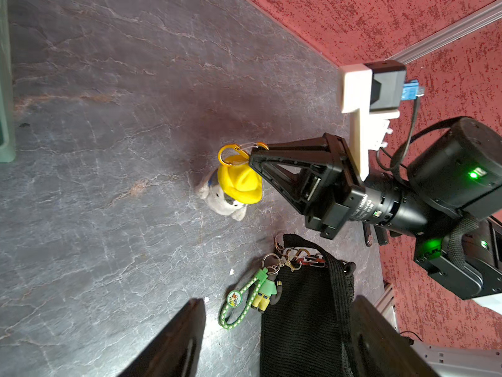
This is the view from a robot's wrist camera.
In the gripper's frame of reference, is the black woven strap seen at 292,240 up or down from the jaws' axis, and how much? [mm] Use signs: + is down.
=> 152
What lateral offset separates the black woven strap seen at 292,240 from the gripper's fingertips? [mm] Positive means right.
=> 27
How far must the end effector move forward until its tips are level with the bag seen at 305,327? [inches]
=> 5.0
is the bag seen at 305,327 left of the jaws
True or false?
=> False
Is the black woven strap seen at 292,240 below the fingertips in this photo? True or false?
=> False
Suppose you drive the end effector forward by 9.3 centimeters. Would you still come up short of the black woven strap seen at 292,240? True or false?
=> True
